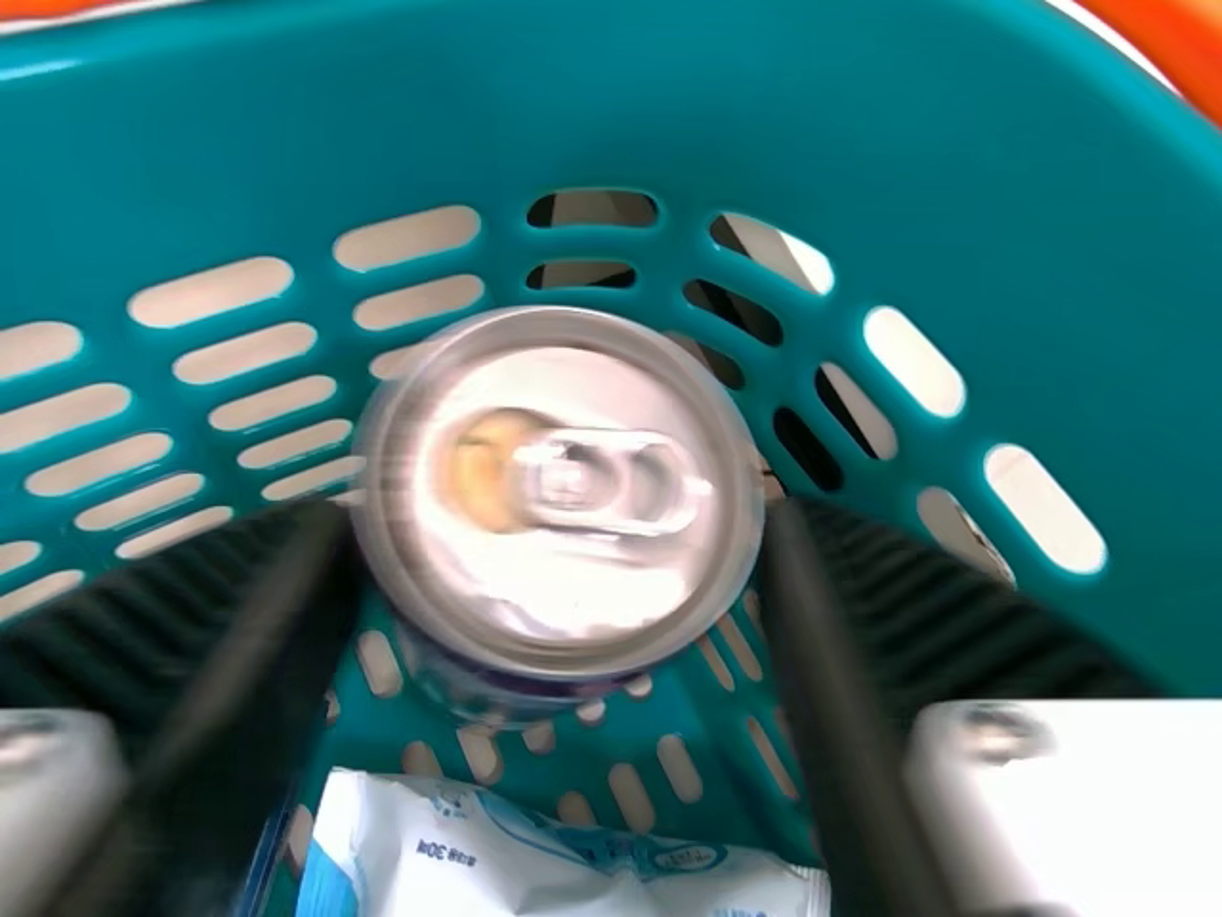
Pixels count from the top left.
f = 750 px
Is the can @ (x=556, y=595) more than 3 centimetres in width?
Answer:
Yes.
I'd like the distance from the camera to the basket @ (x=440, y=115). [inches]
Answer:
4.4 inches, roughly.
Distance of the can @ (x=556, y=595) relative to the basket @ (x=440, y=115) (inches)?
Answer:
That's roughly 2.9 inches.
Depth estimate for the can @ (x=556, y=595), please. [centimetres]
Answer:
It's about 9.9 centimetres away.
